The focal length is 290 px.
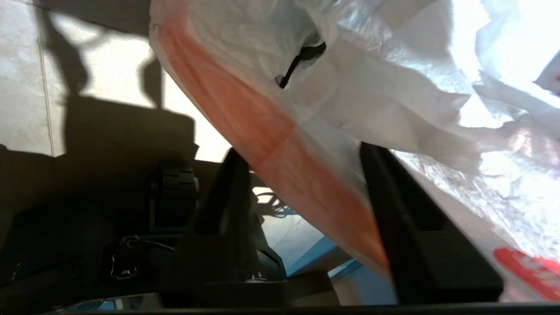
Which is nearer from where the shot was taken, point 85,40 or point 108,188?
point 85,40

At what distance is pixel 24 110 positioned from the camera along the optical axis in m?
0.391

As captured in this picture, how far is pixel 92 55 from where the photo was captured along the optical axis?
1.180 ft

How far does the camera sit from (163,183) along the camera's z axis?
1.503 ft

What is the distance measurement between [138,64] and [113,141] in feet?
0.508

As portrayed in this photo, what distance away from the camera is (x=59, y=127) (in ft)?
1.393

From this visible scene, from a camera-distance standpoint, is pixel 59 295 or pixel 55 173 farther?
pixel 55 173

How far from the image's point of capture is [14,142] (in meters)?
0.424

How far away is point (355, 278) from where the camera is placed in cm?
134.0

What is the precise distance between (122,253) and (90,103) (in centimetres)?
22.0

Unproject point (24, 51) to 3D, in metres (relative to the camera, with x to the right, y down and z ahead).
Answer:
(-0.304, -0.130, 0.337)

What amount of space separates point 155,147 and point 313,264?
2.968 ft

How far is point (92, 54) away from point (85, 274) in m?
0.274

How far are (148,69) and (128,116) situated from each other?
0.300 feet

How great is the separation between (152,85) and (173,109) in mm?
53

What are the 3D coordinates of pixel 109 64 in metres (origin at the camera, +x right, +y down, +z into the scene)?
(-0.225, -0.128, 0.374)

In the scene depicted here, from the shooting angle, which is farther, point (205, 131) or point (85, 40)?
point (205, 131)

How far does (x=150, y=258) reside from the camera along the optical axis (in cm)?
36.8

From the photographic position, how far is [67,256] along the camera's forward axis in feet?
1.177

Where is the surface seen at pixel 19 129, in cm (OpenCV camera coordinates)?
(-37.9, -4.6, 41.0)

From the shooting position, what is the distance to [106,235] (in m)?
0.384
